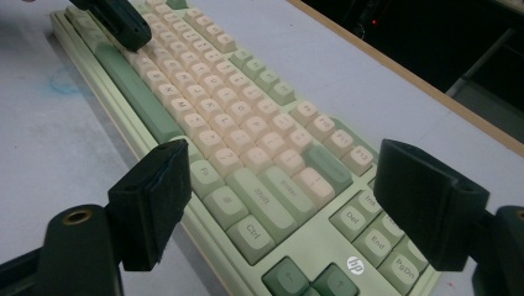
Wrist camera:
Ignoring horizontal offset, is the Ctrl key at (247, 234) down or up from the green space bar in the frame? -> Down
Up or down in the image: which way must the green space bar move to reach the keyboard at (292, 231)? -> Down
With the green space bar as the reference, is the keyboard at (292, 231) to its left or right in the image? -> Right
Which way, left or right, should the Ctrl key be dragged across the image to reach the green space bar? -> Left
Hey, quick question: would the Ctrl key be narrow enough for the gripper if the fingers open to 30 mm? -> Yep
